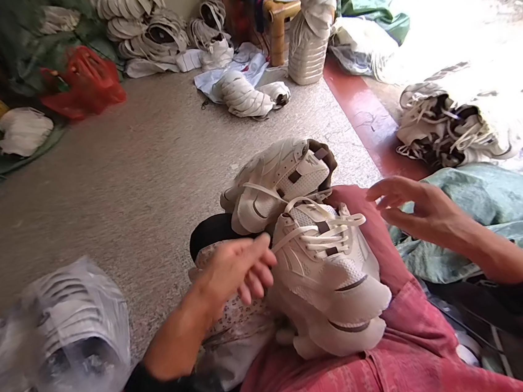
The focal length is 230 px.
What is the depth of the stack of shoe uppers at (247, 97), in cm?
124.2
